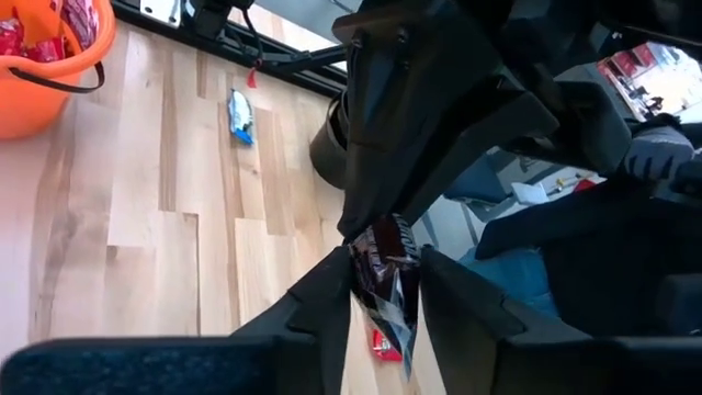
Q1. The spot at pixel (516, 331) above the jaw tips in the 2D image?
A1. no

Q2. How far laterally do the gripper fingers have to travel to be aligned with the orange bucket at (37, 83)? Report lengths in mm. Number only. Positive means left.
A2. 238

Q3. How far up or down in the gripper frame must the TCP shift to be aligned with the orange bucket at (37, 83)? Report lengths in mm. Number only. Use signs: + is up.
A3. 48

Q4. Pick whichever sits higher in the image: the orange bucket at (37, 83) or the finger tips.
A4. the orange bucket at (37, 83)

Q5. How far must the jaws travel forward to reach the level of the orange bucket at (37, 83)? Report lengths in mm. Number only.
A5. 168

